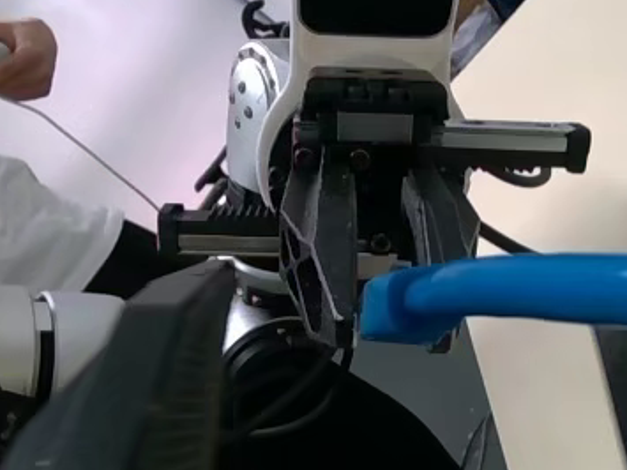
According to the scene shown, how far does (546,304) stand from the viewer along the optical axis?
68 millimetres

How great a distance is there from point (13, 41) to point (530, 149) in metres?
0.936

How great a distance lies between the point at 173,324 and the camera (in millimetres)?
78

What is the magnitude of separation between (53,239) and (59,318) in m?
0.637

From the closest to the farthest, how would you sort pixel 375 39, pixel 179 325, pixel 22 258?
pixel 179 325 < pixel 375 39 < pixel 22 258

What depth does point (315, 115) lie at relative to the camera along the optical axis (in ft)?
0.610

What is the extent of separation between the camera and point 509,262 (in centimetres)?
7.3

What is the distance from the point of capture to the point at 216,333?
0.293 ft

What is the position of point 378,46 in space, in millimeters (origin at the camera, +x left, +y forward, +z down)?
(-18, 190, -52)

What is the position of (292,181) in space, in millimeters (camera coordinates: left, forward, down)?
(5, 186, -14)

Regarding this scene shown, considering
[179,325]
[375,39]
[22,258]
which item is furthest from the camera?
[22,258]

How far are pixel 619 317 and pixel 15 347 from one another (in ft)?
1.036

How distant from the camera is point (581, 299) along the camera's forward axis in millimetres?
64

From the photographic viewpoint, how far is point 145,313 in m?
0.080

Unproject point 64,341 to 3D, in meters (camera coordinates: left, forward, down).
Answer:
(0.119, 0.340, 0.051)

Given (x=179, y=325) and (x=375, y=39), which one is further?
(x=375, y=39)

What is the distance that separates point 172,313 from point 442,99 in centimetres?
12.8

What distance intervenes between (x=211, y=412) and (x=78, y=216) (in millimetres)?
924

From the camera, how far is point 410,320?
0.086m

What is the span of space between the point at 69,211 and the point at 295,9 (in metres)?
0.839

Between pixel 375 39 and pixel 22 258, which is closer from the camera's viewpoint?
pixel 375 39

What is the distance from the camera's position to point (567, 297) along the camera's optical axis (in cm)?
6.5
